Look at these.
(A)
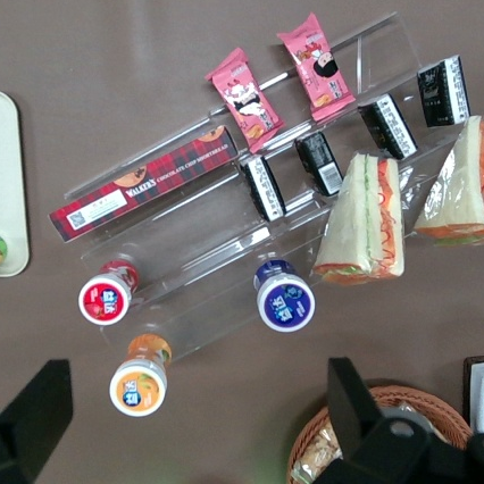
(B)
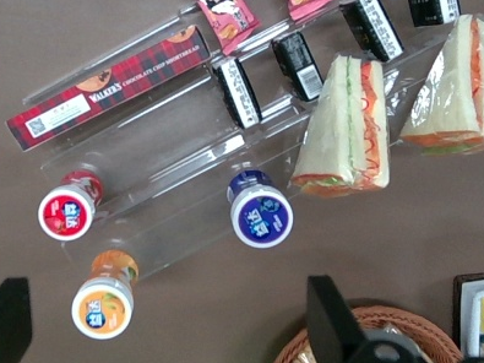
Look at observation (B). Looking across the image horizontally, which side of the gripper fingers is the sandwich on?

right

